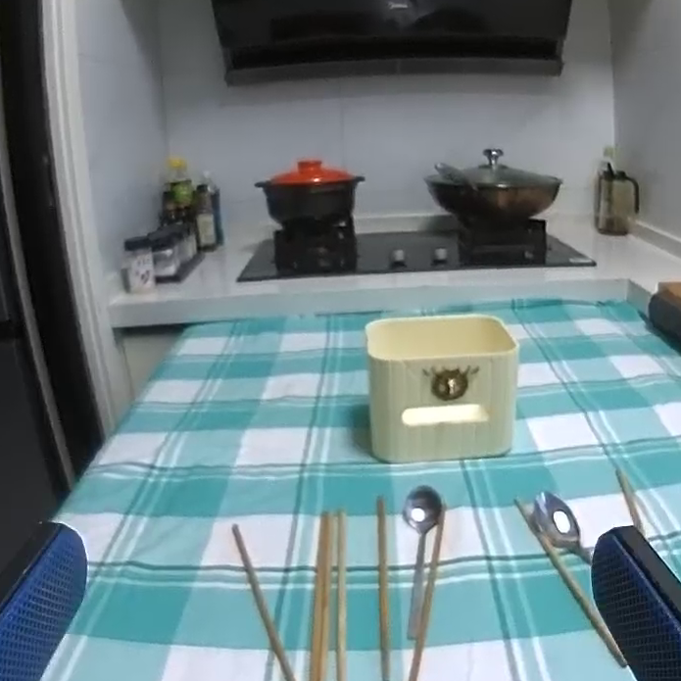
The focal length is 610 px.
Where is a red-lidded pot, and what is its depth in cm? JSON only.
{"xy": [310, 193], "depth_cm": 128.1}
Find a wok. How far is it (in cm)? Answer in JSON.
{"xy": [495, 193], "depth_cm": 121.4}
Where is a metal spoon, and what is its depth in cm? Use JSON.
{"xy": [424, 507], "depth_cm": 55.1}
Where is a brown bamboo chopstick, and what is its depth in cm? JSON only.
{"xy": [261, 605], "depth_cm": 46.0}
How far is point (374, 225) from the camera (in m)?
1.62
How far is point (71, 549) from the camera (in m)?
0.10
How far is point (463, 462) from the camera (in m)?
0.65
